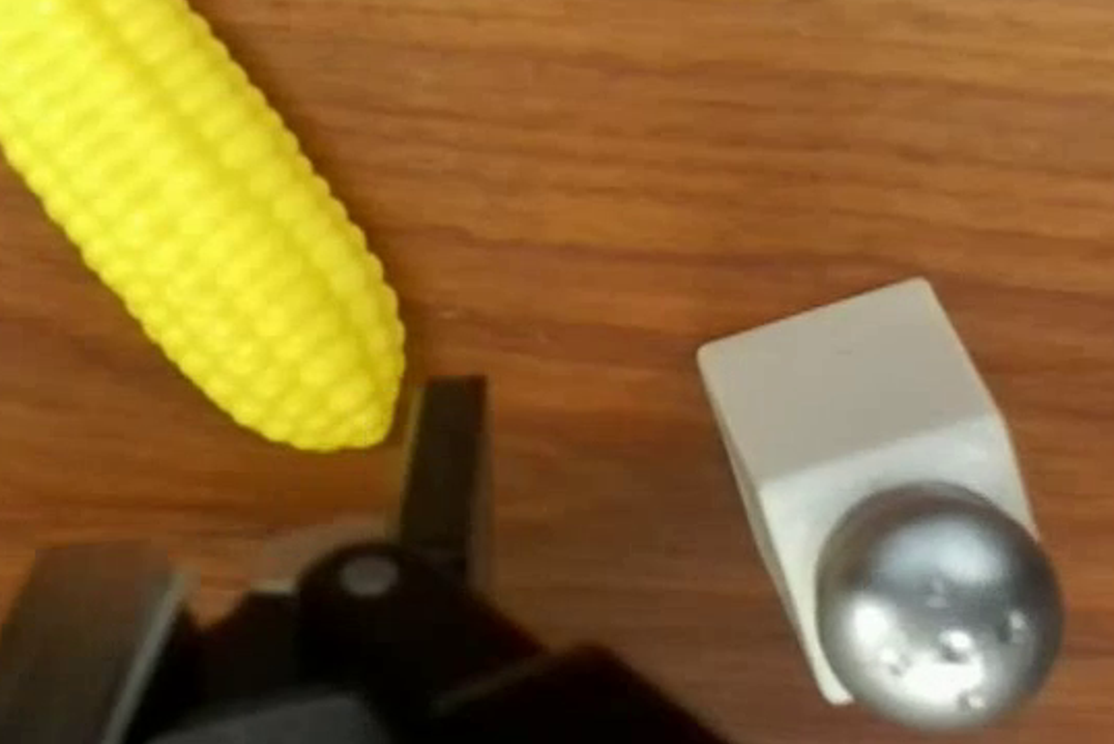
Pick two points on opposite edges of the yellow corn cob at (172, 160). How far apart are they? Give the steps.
Physical size: about 3.3 cm
Edges: (71, 240), (262, 91)
Apparent size = sqrt((262 - 71)^2 + (240 - 91)^2) = 242 px
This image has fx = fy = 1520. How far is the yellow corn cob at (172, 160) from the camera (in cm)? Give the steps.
Depth = focal length * physical size / apparent size = 1520 * 3.3 / 242 = 20.7 cm
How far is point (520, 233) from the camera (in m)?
0.244
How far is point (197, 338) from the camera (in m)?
0.207
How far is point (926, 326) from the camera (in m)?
0.227
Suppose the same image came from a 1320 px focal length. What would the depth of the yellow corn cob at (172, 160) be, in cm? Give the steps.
Depth = focal length * physical size / apparent size = 1320 * 3.3 / 242 = 18.0 cm
